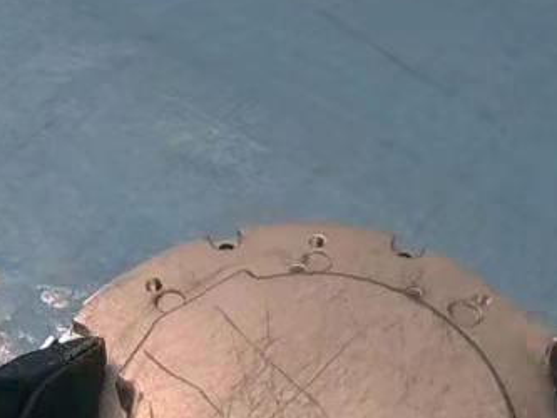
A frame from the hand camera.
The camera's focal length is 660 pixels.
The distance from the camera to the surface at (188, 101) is 213 mm.
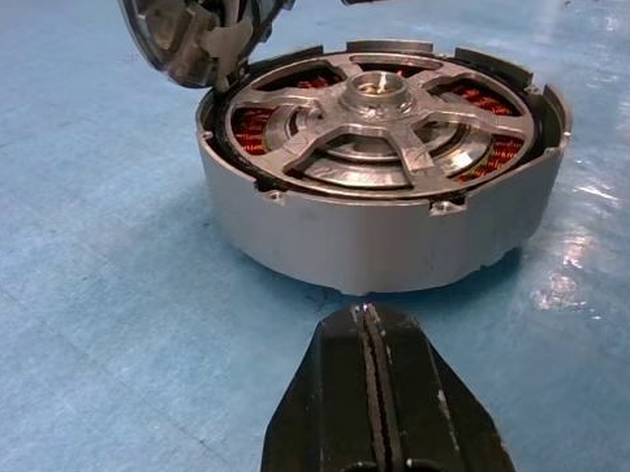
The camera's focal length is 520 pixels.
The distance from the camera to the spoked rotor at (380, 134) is 131 mm.
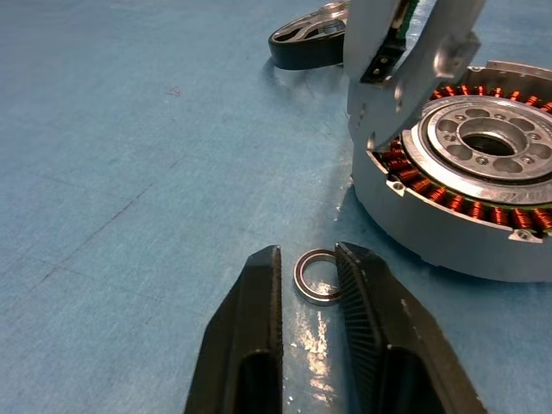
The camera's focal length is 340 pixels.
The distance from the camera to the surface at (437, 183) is 117 mm.
